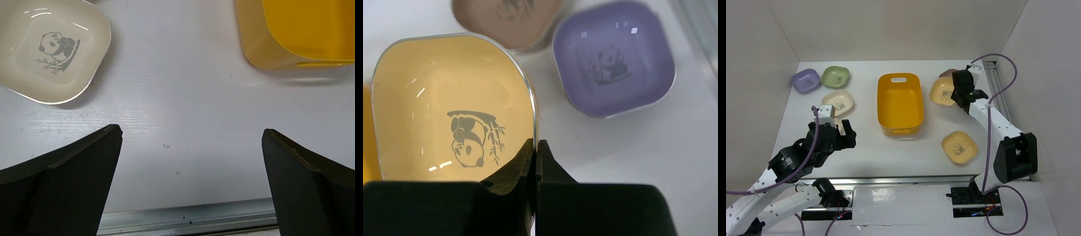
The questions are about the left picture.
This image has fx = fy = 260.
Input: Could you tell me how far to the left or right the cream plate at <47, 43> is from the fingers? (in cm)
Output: 20.7 centimeters to the left
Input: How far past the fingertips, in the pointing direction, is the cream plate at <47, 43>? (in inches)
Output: 8.2 inches
